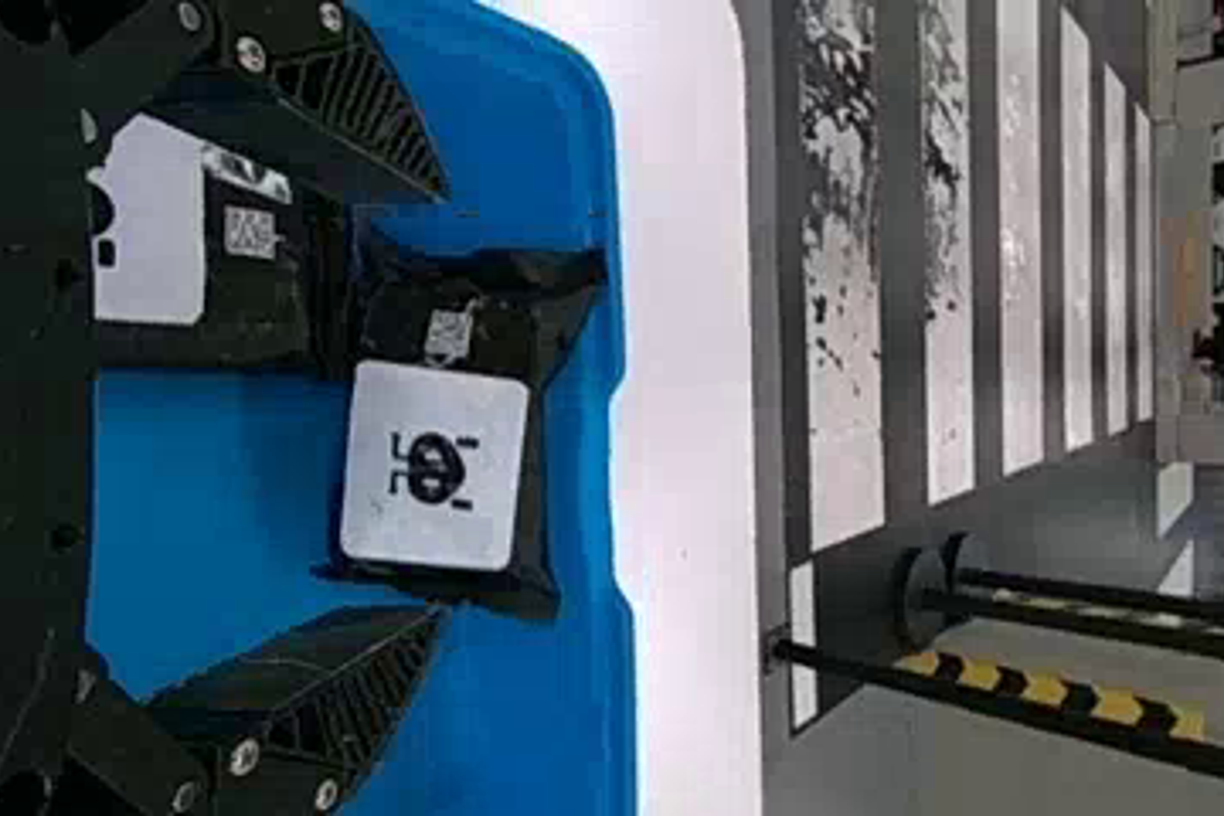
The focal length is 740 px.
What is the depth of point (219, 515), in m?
0.24
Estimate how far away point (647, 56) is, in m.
0.39
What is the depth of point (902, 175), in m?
2.29
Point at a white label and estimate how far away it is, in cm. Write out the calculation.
Location: (436, 419)
Endpoints: (422, 566), (443, 373)
Size in the image = sqrt((443 - 422)^2 + (566 - 373)^2) = 194 px
Real size: about 6.5 cm
Distance = focal length * real size / size in the image = 740 * 6.5 / 194 = 24.8 cm
